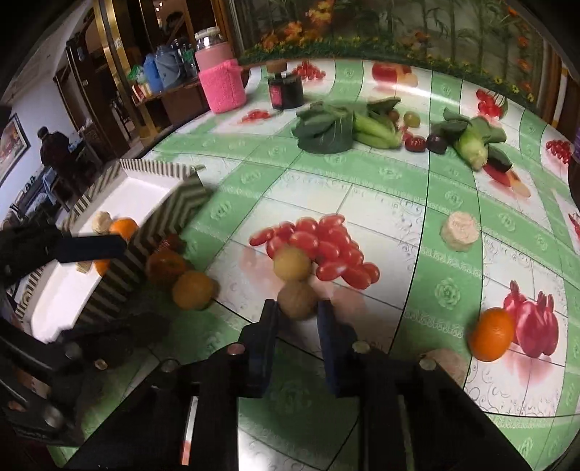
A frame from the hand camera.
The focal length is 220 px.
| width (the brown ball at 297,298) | 2.1 centimetres |
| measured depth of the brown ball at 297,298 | 11.7 centimetres |
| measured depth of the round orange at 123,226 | 15.9 centimetres |
